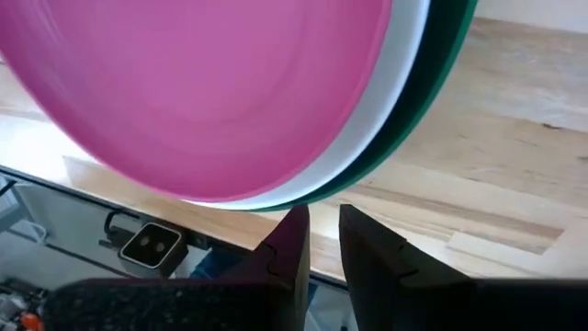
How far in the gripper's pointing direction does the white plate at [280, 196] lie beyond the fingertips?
The white plate at [280, 196] is 3.0 centimeters ahead.
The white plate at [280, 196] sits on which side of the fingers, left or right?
Going by the photo, left.
